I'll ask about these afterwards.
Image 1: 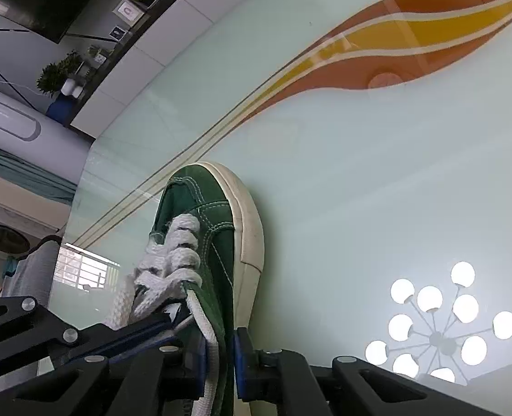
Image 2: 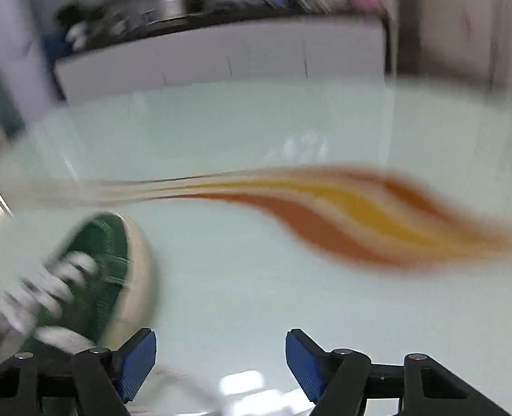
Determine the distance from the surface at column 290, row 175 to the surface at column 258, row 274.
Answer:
About 5.7 in
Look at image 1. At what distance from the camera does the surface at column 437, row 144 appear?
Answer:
About 8.5 in
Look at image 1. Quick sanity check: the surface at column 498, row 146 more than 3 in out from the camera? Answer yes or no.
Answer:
Yes
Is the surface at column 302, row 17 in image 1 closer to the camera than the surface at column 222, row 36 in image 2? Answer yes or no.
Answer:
Yes
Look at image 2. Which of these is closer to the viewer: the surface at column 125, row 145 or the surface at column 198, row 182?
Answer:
The surface at column 198, row 182
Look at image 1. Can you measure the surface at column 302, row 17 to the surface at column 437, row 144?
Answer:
About 11.8 in
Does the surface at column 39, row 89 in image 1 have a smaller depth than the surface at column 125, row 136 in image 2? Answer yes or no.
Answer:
No
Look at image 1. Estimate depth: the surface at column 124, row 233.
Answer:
About 18.6 in
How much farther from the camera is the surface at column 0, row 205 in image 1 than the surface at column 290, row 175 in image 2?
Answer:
71.1 in
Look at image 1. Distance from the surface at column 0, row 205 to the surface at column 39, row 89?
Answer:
About 38.9 in
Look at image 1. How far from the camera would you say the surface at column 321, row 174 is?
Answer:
About 10.8 in
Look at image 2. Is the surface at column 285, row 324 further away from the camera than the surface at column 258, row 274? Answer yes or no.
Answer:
No
